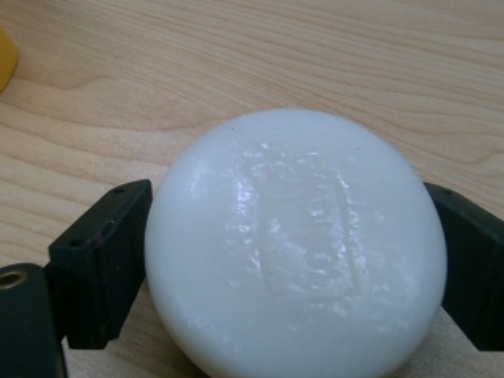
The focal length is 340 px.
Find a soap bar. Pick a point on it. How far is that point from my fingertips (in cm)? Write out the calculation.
Where the fingertips would meet: at (275, 208), depth ≈ 11.2 cm
Soap bar: at (298, 243), depth ≈ 6.1 cm
Forward = object depth - fingertip depth = 6.1 - 11.2 = -5.1 cm
Right of the fingertips ≈ 0.0 cm
Down from the fingertips ≈ 0.3 cm
Distance = √(forward² + right² + down²) = √((-5.1)² + 0.0² + 0.3²) = 5.1 cm
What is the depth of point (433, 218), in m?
0.07
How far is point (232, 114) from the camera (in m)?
0.13
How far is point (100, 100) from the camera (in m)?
0.13
